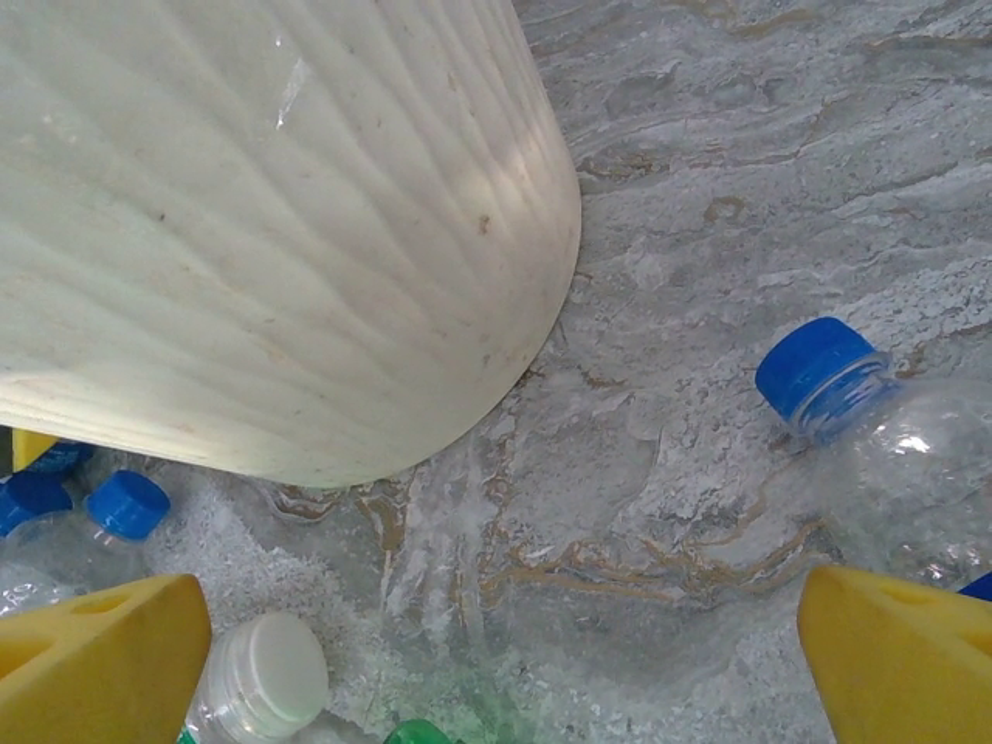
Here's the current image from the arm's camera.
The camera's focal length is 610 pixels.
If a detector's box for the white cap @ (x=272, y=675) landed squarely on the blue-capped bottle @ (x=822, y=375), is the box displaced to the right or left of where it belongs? right
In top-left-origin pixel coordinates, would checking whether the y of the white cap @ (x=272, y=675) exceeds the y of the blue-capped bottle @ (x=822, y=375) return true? yes
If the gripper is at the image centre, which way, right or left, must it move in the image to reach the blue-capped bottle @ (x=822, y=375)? right
